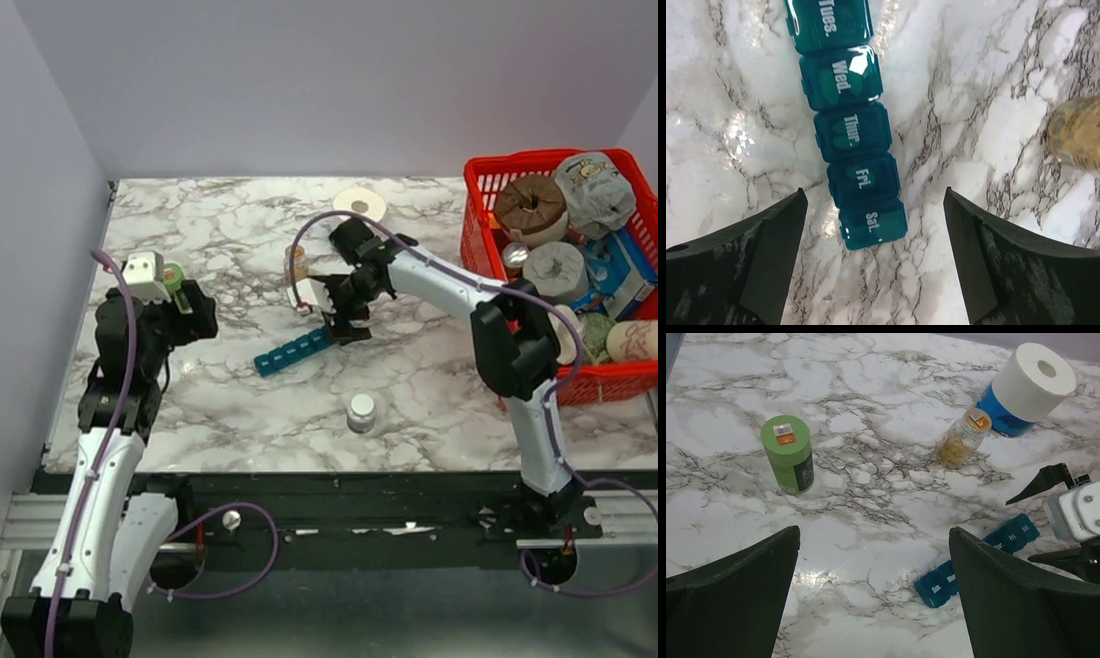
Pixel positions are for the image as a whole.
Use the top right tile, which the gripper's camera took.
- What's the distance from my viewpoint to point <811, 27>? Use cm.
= 12.8
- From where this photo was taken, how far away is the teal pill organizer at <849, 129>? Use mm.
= 144
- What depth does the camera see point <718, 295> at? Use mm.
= 71
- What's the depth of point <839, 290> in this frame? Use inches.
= 7.9
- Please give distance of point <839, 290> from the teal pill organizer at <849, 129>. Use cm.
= 12.8
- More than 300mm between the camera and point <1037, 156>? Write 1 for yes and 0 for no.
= 0
